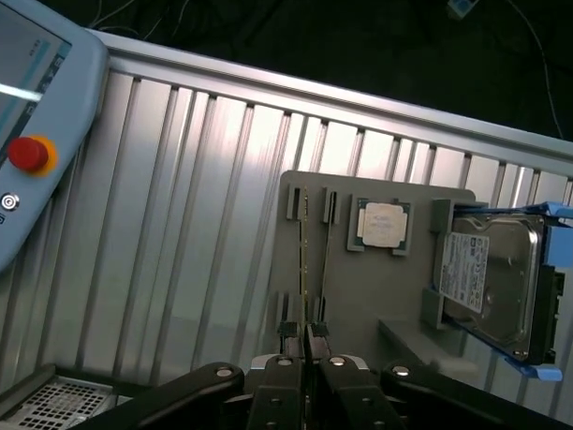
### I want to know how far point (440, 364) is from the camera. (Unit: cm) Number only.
25.2

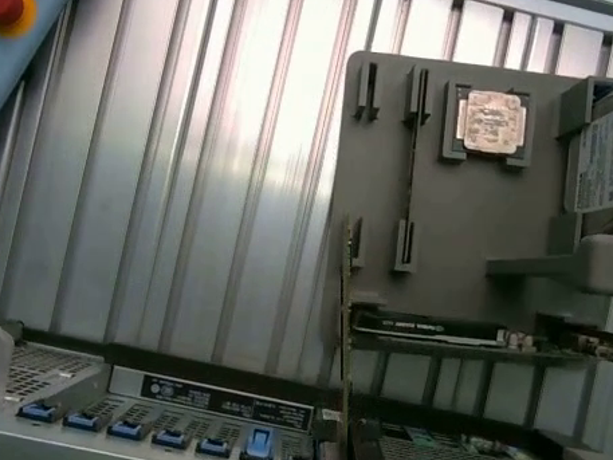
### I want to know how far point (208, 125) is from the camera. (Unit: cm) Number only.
39.8

